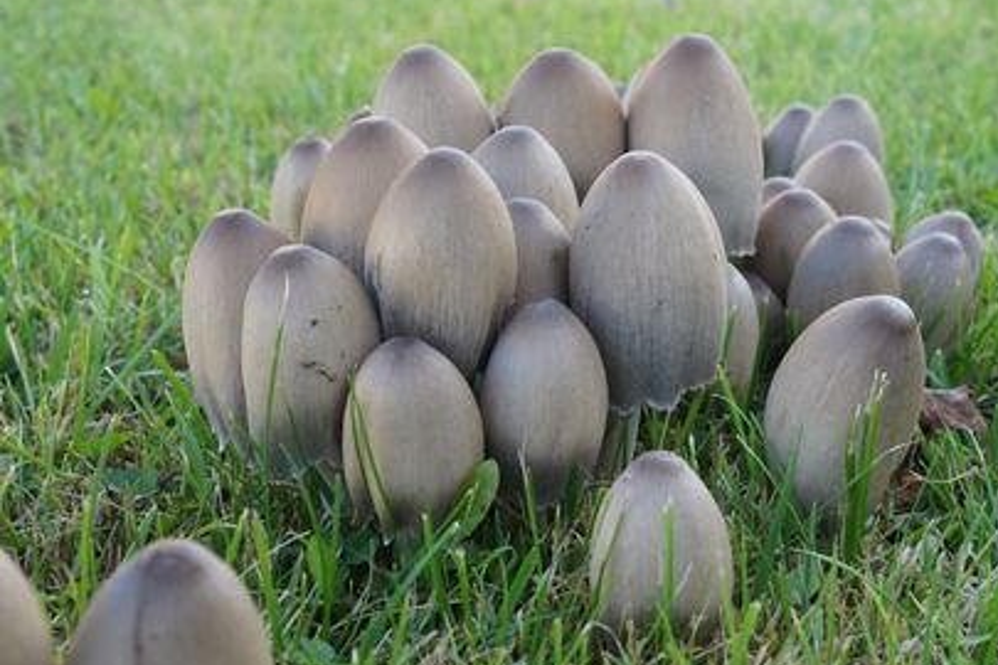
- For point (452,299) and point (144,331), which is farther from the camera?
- point (144,331)
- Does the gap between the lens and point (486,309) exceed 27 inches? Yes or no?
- no
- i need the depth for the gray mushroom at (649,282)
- 19.9 inches
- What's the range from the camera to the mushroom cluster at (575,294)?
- 20.2 inches
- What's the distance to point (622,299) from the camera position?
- 19.9 inches
